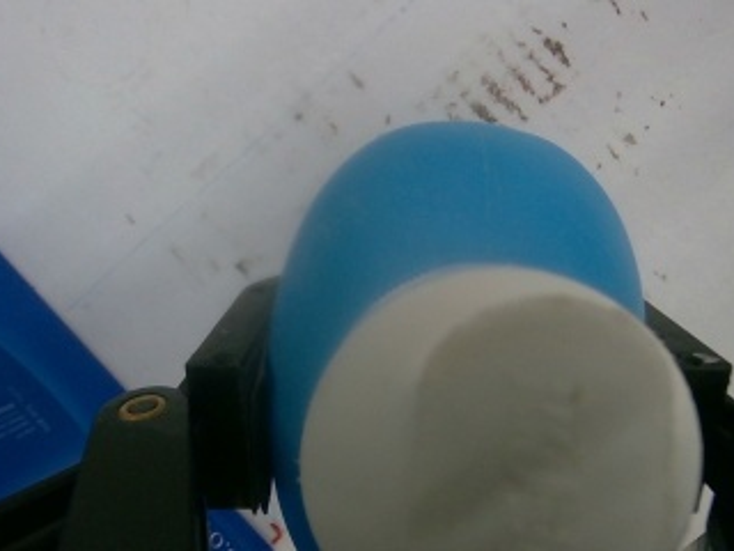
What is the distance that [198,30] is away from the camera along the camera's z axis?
0.759 ft

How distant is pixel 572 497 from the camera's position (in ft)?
0.183

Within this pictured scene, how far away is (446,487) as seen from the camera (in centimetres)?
5.5

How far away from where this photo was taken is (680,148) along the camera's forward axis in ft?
0.762

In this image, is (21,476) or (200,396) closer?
(200,396)

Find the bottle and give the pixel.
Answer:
(448, 216)

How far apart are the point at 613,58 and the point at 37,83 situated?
0.270m

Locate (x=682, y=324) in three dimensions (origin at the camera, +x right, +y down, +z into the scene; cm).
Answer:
(15.6, 2.4, 24.0)

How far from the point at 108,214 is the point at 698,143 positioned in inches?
11.17

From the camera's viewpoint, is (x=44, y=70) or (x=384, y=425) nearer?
(x=384, y=425)

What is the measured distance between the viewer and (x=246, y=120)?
234 millimetres

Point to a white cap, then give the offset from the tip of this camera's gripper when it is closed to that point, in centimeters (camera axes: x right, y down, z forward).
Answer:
(498,423), offset (0.1, 1.0, -5.6)

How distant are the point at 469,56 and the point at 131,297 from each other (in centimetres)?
19.7

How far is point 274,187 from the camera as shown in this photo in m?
0.236

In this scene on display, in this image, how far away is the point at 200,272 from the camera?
0.788 ft

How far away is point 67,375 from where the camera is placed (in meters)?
0.218

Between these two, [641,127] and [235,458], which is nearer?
[235,458]

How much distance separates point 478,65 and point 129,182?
17.3 cm

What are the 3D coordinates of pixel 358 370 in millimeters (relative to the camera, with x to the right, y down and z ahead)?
(-1, 11, 59)
